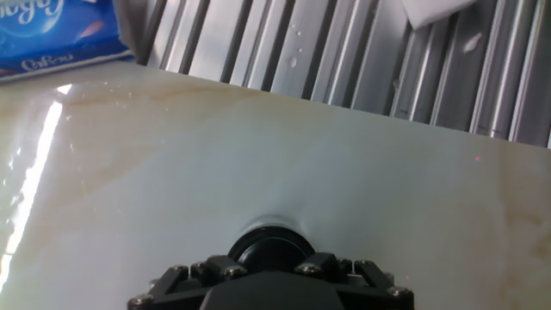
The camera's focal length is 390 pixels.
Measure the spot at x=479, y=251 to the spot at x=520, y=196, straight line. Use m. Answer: 0.067 metres
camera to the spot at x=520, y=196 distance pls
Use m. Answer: 0.371 metres
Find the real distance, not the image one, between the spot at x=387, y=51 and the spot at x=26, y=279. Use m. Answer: 0.397 metres
